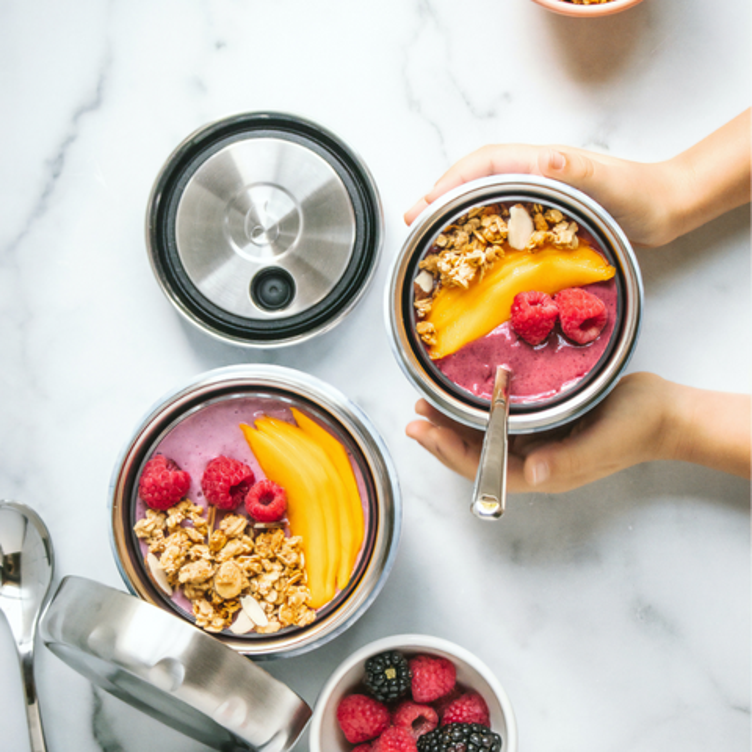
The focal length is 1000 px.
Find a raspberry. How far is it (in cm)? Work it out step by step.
Pixel: (163, 483)
Edges: (159, 508), (166, 458)
Span in the image = sqrt((166 - 159)^2 + (508 - 458)^2) = 50 px
True span ≈ 2.1 cm
Distance from the camera = focal length * true span / span in the image = 1000 * 2.1 / 50 = 42.0 cm
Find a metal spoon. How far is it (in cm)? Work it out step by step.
Pixel: (494, 453)
Edges: (486, 519), (503, 365)
Span in the image = sqrt((503 - 486)^2 + (519 - 365)^2) = 155 px
True span ≈ 5.4 cm
Distance from the camera = focal length * true span / span in the image = 1000 * 5.4 / 155 = 34.8 cm
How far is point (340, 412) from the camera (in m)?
0.42
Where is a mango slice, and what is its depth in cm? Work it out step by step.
Pixel: (502, 290)
Edges: (434, 326), (596, 251)
Span in the image = sqrt((596 - 434)^2 + (326 - 251)^2) = 179 px
True span ≈ 7.1 cm
Distance from the camera = focal length * true span / span in the image = 1000 * 7.1 / 179 = 39.7 cm
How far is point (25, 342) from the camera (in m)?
0.48
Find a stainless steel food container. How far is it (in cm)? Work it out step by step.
Pixel: (314, 406)
Edges: (144, 419), (389, 569)
Span in the image = sqrt((389 - 144)^2 + (569 - 419)^2) = 287 px
True span ≈ 12.1 cm
Distance from the camera = focal length * true span / span in the image = 1000 * 12.1 / 287 = 42.2 cm
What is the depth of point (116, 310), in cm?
47.9
